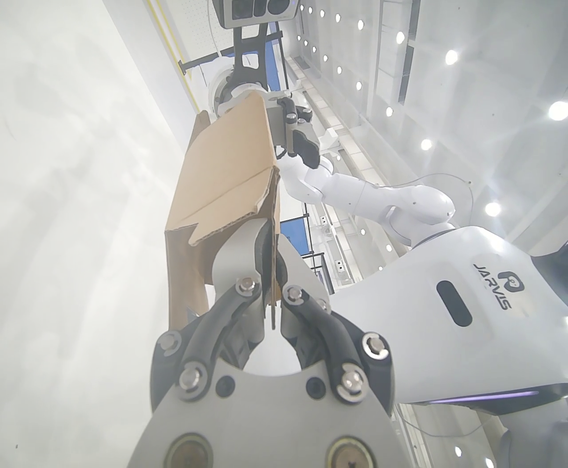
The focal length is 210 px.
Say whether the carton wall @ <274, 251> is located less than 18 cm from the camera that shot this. yes
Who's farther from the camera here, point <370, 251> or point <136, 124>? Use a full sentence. Of the pair point <370, 251> and point <136, 124>, the one farther out is point <370, 251>.
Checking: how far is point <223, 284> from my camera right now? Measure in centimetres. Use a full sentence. In camera coordinates, point <223, 284> has a depth of 9.7 cm.
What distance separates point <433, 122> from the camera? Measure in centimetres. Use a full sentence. Along the camera's viewing axis, point <433, 122> is 359.9 cm out.
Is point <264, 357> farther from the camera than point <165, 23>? no
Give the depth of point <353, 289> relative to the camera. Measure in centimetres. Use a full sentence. Point <353, 289> is at a depth of 43.6 cm.
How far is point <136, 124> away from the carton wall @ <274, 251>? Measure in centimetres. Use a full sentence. The direct distance between point <136, 124> and the carton wall @ <274, 251> works out to 42.5 cm.
